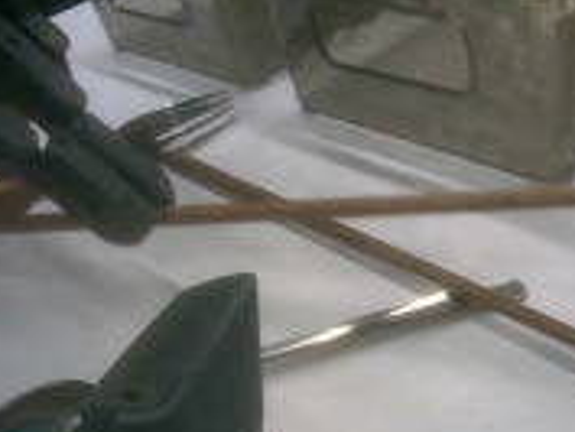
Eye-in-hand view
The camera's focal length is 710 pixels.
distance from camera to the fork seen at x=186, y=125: 14.3 inches
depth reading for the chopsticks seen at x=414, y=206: 10.3 inches
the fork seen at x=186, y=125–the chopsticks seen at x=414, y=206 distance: 5.7 inches
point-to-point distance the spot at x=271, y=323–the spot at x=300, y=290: 0.7 inches
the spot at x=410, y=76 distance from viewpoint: 11.0 inches
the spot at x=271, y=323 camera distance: 9.4 inches
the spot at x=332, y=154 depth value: 12.4 inches
